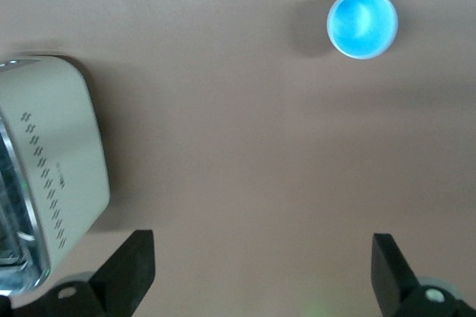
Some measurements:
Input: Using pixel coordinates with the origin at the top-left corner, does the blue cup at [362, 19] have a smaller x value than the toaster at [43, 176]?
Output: no
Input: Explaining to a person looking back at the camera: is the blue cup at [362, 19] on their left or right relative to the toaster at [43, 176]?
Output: left
